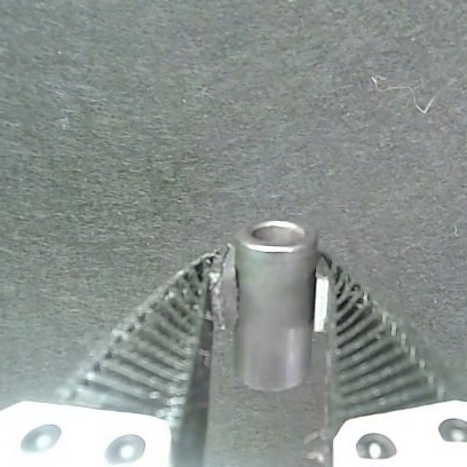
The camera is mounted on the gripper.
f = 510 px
How wide does the grey sleeve measure? 1.9 centimetres
How big is the grey sleeve along its longest side? 4.2 centimetres
